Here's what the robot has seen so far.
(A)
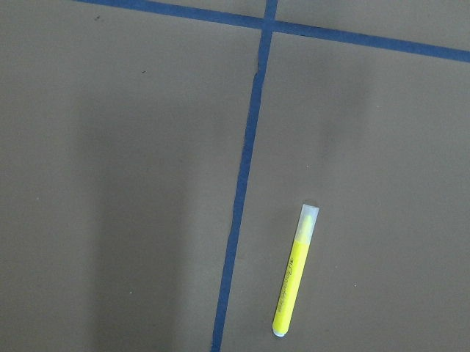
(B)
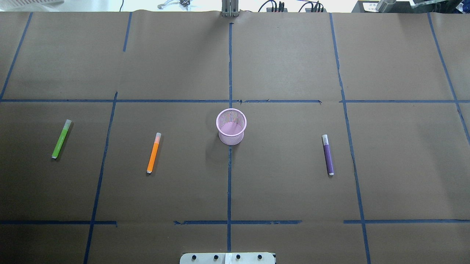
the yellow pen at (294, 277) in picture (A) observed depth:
334 millimetres
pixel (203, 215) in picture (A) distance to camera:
333 millimetres
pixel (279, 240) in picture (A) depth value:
334 millimetres
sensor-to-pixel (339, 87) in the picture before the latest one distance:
319 millimetres
